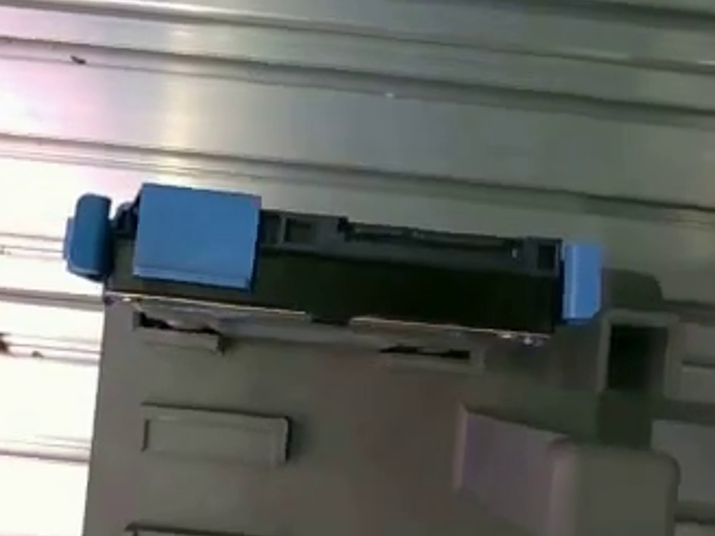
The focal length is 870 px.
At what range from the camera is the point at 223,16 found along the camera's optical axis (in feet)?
1.17

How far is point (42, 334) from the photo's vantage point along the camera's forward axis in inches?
13.19

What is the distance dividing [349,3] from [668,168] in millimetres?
145

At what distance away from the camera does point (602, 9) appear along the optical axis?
370mm

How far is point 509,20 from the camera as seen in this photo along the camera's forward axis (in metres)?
0.36

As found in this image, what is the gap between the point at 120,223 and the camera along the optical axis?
0.615 ft

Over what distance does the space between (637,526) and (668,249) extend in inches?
7.20

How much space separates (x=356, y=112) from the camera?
1.168 ft

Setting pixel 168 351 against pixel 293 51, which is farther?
pixel 293 51

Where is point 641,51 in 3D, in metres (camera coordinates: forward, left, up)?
(0.369, -0.115, 0.088)

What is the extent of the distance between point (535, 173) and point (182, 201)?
0.678 ft

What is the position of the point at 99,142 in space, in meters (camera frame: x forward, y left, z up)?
(0.345, 0.104, 0.051)

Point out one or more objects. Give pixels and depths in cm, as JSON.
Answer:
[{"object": "disk", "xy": [323, 266], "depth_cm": 19.2}, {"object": "slatted metal table", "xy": [454, 29], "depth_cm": 36.3}, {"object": "tray", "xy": [389, 508], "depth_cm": 33.3}]

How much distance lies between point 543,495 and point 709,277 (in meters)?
0.19

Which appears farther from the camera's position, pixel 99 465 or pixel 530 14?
pixel 530 14

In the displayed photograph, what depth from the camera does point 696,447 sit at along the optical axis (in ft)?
1.17

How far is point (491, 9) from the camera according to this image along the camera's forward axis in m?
0.36

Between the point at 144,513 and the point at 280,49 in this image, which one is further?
the point at 280,49
